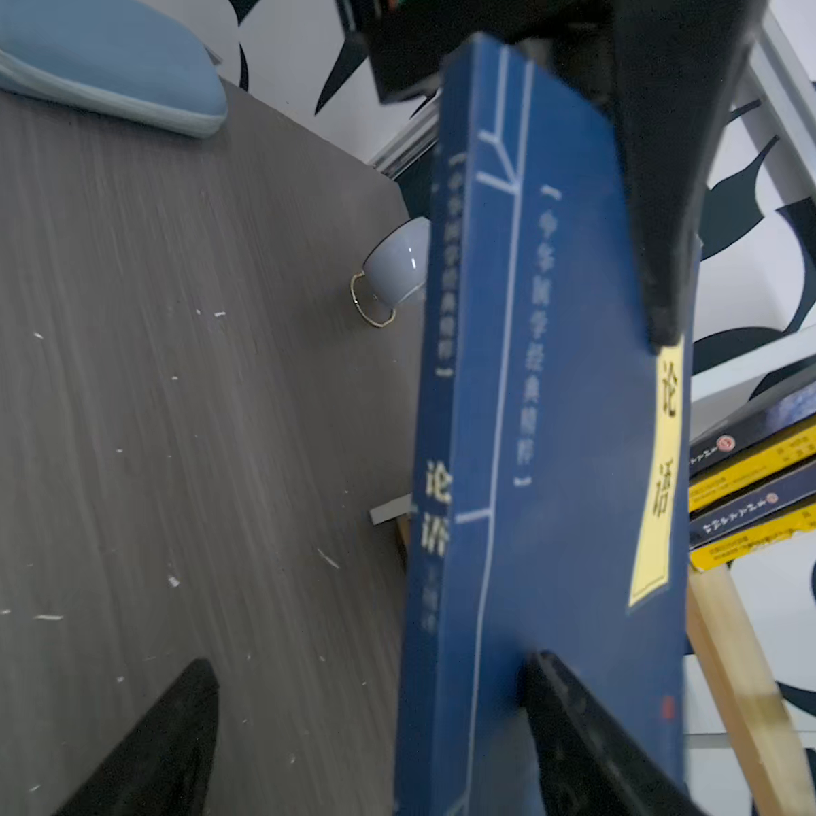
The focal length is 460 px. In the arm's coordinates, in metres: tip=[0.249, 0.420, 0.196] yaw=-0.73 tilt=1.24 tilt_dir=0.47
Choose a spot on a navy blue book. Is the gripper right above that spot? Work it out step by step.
Navy blue book: at (549, 531)
Where the gripper would land: (372, 674)
Error right in the image ≈ 0.012 m
Error up in the image ≈ 0.021 m
Image right, in the arm's axes = (cos(yaw), sin(yaw)) = (cos(-0.73), sin(-0.73)) = (0.745, -0.667)
Image up, in the arm's axes = (-sin(yaw), cos(yaw)) = (0.667, 0.745)
Move = error right × image right + error up × image up = 0.012 × (0.745, -0.667) + 0.021 × (0.667, 0.745) = (0.023, 0.008) m
Target = tip + move = (0.249, 0.420) + (0.023, 0.008) = (0.272, 0.428) m
Length of the move = √(0.023² + 0.008²) = 0.024 m
Lined up (within 0.02 m)? 0.024 ≥ 0.02, so no
